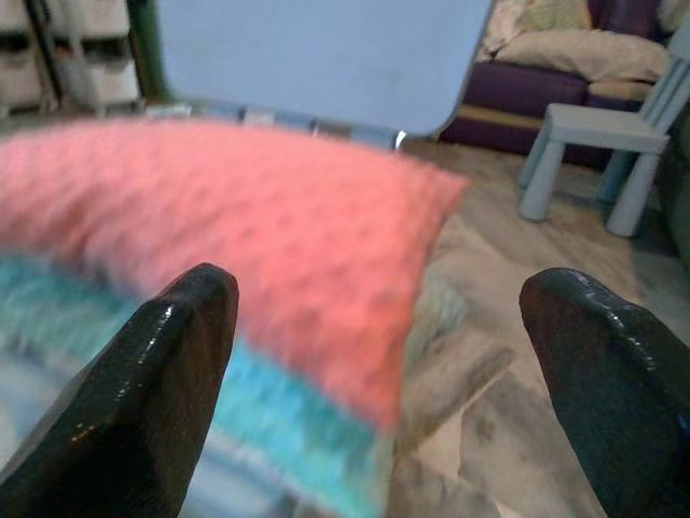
dist the spot at pixel [623, 351] to the spot at pixel [64, 169] (mm)? Answer in JSON.
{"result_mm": 333}
Looking at this photo, what's the depth of the spot at pixel [623, 351] (mm)? Answer in JSON.
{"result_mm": 68}
If I'm looking through this camera, how far away is the spot at pixel [499, 433] (mm)? Answer in JSON.
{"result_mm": 746}
What's the z-distance of the spot at pixel [357, 46] from the camera (mm)? Answer in JSON.
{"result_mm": 425}
What's the distance from my viewpoint to the spot at pixel [419, 77] (mm)? Answer in JSON.
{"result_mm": 411}
Give the depth of the spot at pixel [64, 169] relative to the camera. (Unit: mm) Answer in JSON.
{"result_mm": 296}
how far away is the spot at pixel [550, 477] from the camera in this shot
(Unit: mm) Answer in JSON.
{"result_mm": 686}
